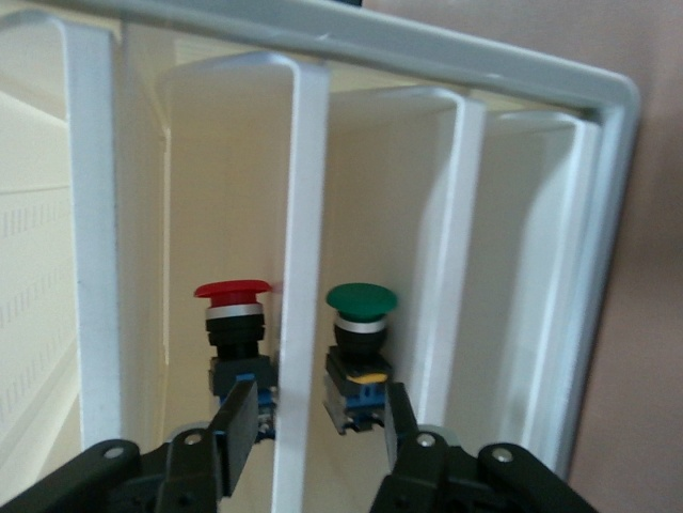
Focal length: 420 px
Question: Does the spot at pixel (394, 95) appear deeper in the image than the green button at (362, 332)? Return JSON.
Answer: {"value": false}

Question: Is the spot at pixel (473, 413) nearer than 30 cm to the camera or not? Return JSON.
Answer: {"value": true}

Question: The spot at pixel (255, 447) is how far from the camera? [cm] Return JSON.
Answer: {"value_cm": 21.7}

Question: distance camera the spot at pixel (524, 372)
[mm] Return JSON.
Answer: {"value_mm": 221}

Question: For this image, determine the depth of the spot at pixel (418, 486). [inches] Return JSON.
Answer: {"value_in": 3.5}

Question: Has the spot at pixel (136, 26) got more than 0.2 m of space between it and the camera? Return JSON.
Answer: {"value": false}

